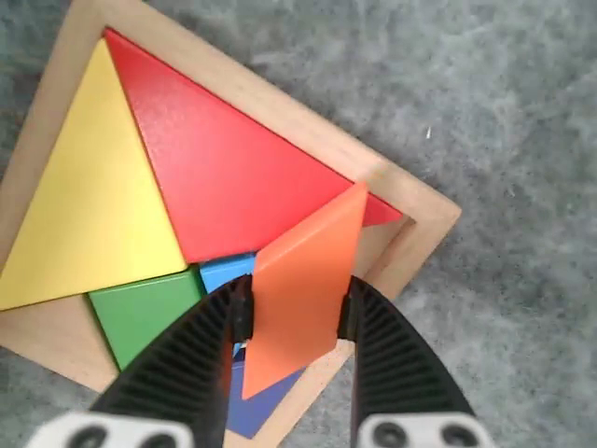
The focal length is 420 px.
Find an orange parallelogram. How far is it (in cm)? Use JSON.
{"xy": [312, 253], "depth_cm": 11.3}
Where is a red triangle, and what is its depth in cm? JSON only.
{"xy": [234, 168], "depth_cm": 12.2}
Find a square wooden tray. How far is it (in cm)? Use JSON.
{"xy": [428, 221], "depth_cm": 12.6}
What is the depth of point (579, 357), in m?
0.152
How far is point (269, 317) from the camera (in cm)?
12.1
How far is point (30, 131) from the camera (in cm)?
11.9
